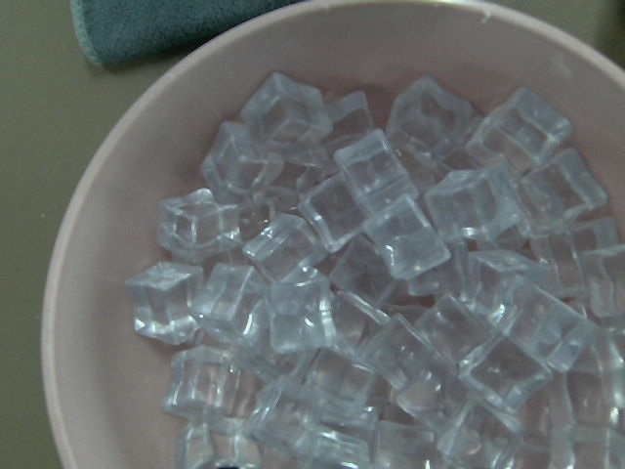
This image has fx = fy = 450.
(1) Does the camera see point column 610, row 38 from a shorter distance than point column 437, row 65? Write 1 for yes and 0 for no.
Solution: 0
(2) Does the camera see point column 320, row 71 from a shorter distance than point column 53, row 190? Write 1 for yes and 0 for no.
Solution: 1
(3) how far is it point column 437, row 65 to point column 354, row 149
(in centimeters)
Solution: 3.9 centimeters
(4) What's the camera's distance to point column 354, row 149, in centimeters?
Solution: 16.7 centimeters
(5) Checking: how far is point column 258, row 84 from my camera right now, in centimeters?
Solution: 15.4 centimeters
